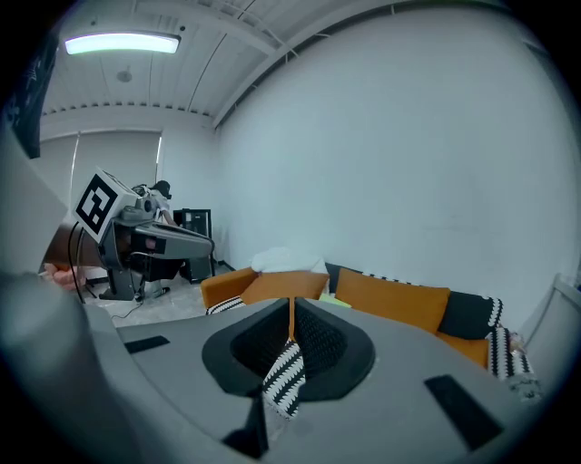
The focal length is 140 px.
From the lens, the spot at pixel column 334, row 259 is about 851 mm away.
In camera coordinates, the spot at pixel column 193, row 279 has a depth of 1608 mm.
Ranking the spot at pixel column 253, row 351 and the spot at pixel column 280, row 129 by depth, the farther comes out as the spot at pixel column 280, row 129.
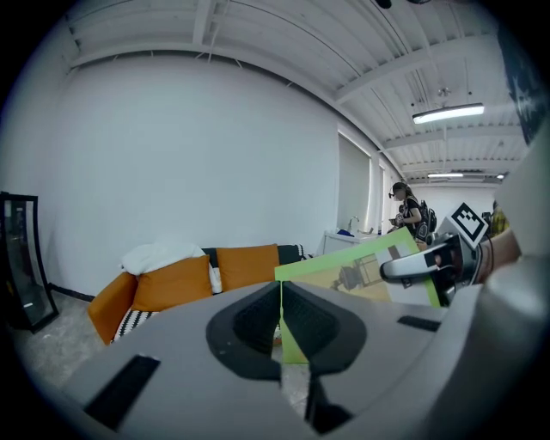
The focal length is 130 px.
From the lens, the spot at pixel column 291, row 195 is about 1401 mm away.
In camera coordinates, the spot at pixel column 230, row 230 has a depth of 1105 mm.
Ranking the spot at pixel column 361, row 235 and the spot at pixel column 339, row 217 by depth, the farther comes out as the spot at pixel column 339, row 217.
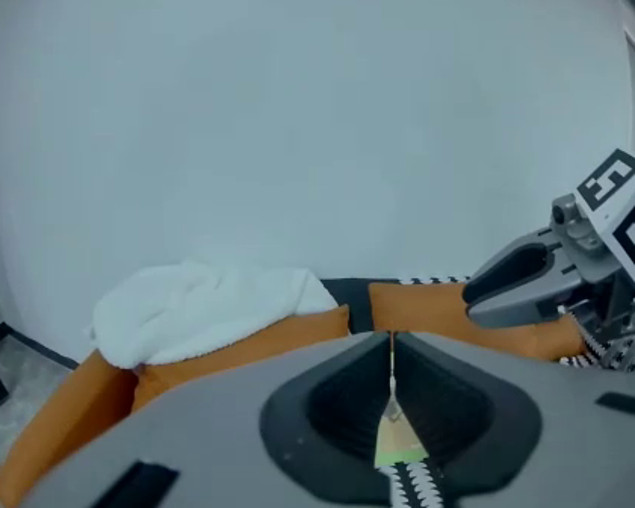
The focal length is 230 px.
From the lens, the spot at pixel column 513, row 61 is about 413 mm away.
In camera coordinates, the spot at pixel column 189, row 257 has a depth of 658 mm.
Ranking the spot at pixel column 557, row 41 and the spot at pixel column 351, row 404 by depth, the farther comes out as the spot at pixel column 557, row 41.
